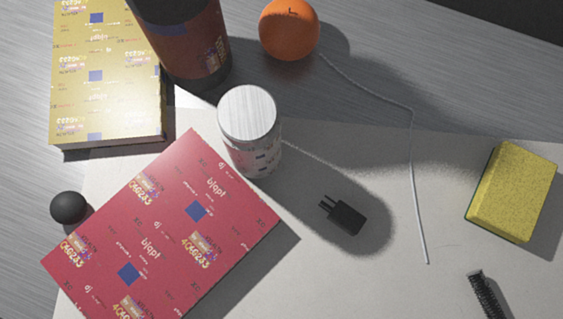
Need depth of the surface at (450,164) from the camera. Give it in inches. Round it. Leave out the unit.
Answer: 21
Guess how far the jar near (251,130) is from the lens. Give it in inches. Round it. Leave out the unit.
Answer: 15
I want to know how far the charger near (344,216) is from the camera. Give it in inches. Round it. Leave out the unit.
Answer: 19
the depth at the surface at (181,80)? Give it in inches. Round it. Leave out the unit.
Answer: 21
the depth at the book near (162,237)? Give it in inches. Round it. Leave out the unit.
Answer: 19
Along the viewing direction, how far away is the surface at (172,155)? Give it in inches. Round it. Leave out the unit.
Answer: 20
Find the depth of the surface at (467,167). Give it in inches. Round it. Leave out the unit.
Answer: 21
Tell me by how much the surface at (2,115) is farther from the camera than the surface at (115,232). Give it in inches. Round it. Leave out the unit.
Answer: 3
